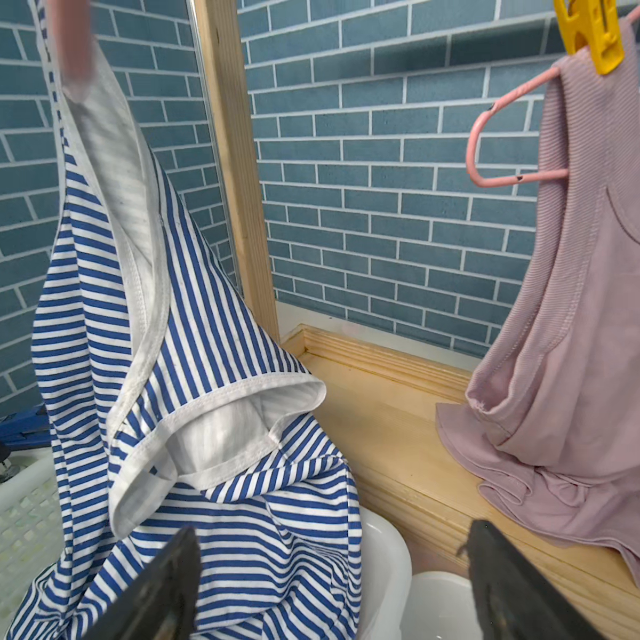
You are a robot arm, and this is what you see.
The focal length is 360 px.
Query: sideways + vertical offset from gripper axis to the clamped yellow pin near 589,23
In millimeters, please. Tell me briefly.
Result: Move the gripper 118 mm right and 132 mm up.
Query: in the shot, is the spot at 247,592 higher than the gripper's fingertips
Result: No.
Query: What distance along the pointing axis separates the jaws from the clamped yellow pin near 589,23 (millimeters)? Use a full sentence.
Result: The approach depth from the fingertips to the clamped yellow pin near 589,23 is about 143 mm.
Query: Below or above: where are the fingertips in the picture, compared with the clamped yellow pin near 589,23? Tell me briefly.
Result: The fingertips appear below the clamped yellow pin near 589,23 in the picture.
